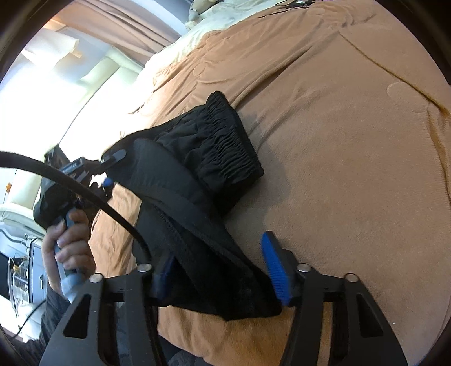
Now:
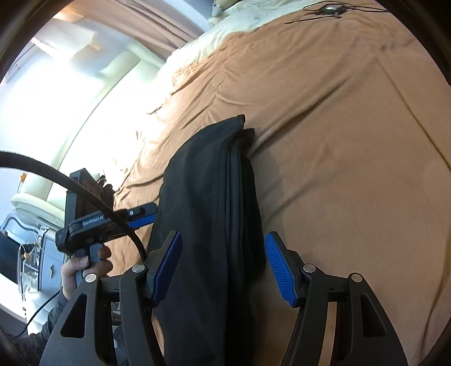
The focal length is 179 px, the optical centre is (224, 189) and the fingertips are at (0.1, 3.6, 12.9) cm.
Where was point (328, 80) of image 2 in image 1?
[295, 50]
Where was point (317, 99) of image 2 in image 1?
[286, 62]
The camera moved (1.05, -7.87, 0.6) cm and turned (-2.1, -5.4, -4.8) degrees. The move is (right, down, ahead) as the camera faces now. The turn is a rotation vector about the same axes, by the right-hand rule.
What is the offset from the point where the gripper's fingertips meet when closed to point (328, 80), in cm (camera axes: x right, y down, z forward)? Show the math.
In image 1: (295, 50)
Lens distortion: too large to triangulate
Depth ≈ 19.8 cm
Right of the camera ≈ 15.7 cm
Down from the camera ≈ -16.7 cm
From the fingertips = (right, down, depth) - fingertips = (15.7, -16.7, 19.8) - (0.1, 3.6, 12.9) = (15.6, -20.3, 6.9) cm
Between the fingers? no
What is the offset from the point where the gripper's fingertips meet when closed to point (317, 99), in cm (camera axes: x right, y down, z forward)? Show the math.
In image 1: (286, 62)
Lens distortion: too large to triangulate
Depth ≈ 20.3 cm
Right of the camera ≈ 13.1 cm
Down from the camera ≈ -12.7 cm
From the fingertips = (right, down, depth) - fingertips = (13.1, -12.7, 20.3) - (0.1, 3.6, 12.9) = (13.0, -16.3, 7.4) cm
Between the fingers? no
